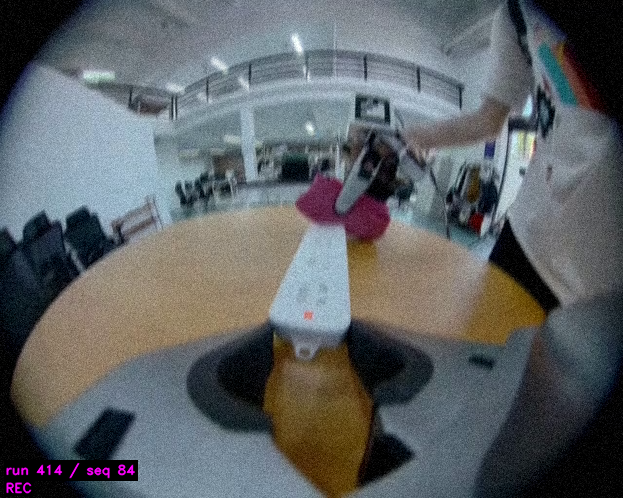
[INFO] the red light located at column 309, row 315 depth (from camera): 9.4 cm
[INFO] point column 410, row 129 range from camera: 15.8 cm
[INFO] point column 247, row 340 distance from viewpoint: 6.9 cm
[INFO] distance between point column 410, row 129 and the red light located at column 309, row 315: 27.7 cm
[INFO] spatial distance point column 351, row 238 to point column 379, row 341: 21.3 cm
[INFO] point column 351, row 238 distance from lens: 26.3 cm
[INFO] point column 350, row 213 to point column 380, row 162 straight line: 8.6 cm
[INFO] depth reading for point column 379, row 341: 6.6 cm
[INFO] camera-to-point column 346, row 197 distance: 20.5 cm
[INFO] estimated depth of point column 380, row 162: 18.0 cm
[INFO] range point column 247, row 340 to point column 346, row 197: 20.4 cm
